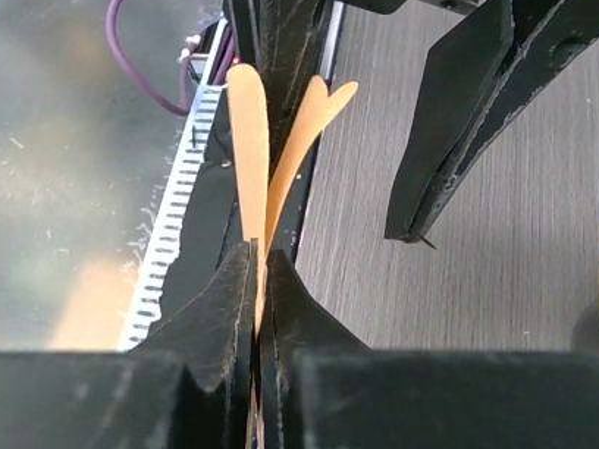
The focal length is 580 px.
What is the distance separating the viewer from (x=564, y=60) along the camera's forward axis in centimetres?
15.6

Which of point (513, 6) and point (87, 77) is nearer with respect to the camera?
point (513, 6)

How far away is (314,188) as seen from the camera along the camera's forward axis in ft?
1.604

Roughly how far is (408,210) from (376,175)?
0.291 metres

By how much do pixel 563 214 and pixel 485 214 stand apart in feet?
0.183

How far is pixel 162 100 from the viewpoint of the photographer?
0.538 meters

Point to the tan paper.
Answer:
[250, 134]

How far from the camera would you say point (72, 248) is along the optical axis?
19.92 inches

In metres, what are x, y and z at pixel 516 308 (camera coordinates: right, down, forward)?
(0.154, 0.060, 0.422)

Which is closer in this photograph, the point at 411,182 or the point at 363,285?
the point at 411,182

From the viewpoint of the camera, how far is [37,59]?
2.002 ft

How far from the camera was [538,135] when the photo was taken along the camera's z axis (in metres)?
0.472

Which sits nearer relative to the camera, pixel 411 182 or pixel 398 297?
pixel 411 182

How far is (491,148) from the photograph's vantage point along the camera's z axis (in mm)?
474

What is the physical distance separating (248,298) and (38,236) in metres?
0.472

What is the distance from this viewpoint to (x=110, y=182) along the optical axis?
527 mm

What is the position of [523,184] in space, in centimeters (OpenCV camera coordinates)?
(17.5, -3.2, 45.8)

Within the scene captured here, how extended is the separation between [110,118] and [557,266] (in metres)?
0.419
